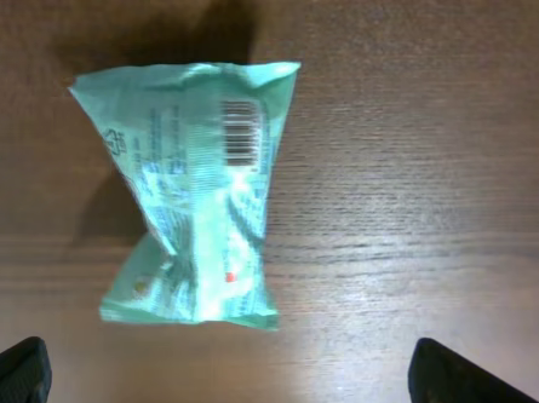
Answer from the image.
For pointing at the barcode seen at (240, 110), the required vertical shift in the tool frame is up.
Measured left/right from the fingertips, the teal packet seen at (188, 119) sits 1.2 cm to the left.
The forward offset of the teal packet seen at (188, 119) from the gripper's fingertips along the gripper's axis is 5.4 cm.
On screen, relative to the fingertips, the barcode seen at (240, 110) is higher.
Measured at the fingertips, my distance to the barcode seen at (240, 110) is 7.5 cm.
